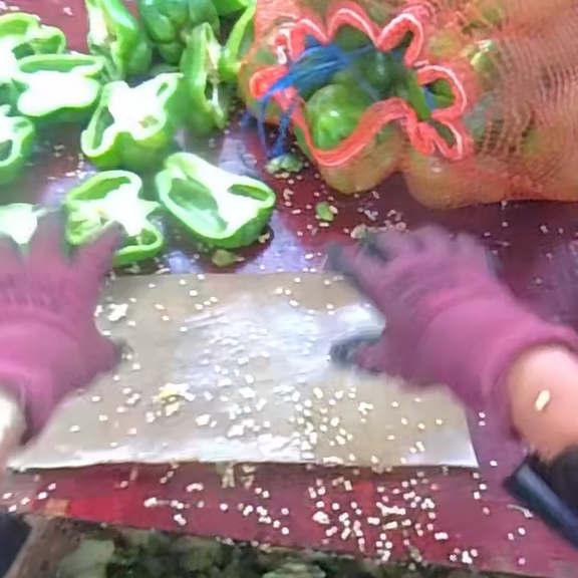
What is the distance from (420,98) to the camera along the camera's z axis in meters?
0.504

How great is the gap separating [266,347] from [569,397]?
27.2 cm

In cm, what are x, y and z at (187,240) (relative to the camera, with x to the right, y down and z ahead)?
(-9.9, -4.7, 59.8)

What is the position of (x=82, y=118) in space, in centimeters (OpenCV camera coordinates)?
(-21.1, -17.4, 63.0)

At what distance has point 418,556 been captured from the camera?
0.439m

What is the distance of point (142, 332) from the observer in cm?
53.2

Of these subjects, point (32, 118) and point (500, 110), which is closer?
point (500, 110)

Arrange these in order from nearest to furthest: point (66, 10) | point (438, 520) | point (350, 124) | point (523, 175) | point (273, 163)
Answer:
point (438, 520), point (523, 175), point (350, 124), point (273, 163), point (66, 10)

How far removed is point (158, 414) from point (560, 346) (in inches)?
12.00

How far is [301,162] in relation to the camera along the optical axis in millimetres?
652

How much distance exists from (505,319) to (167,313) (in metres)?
0.306

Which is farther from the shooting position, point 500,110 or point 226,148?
point 226,148

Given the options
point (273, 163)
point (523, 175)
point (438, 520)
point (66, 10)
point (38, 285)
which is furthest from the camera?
point (66, 10)

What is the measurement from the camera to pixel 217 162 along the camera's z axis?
66.6cm

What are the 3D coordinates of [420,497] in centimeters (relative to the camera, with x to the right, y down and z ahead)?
(10.0, 15.7, 46.5)

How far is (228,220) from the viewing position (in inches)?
22.51

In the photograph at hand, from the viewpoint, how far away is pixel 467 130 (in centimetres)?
49.0

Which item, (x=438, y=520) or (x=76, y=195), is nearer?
(x=438, y=520)

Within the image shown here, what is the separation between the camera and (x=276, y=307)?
1.803 feet

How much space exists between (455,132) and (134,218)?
285mm

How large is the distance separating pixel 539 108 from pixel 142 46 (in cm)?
43.8

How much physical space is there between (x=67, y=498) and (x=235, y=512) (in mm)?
124

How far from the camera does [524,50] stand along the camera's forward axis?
468 mm
